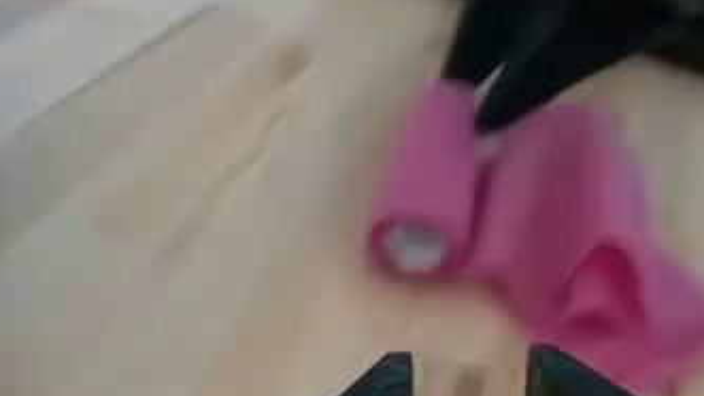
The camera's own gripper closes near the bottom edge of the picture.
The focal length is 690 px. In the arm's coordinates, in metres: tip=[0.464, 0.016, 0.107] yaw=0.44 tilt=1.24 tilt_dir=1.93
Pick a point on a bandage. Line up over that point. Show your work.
Bandage: pixel (545, 243)
Going straight down, the gripper lands: below the image
Offset right in the image ≈ 0.065 m
Offset up in the image ≈ 0.157 m
Image right, in the arm's axes = (cos(yaw), sin(yaw)) = (cos(0.44), sin(0.44)) = (0.905, 0.426)
Image up, in the arm's axes = (-sin(yaw), cos(yaw)) = (-0.426, 0.905)
Move = offset right * image right + offset up * image up = 0.065 * (0.905, 0.426) + 0.157 * (-0.426, 0.905) = (-0.008, 0.170) m
Goal = tip + move = (0.464, 0.016) + (-0.008, 0.170) = (0.456, 0.186) m
Distance to move = sqrt((-0.008)^2 + 0.170^2) = 0.170 m
Lined up before moving (within 0.02 m)? 0.170 >= 0.02, so no
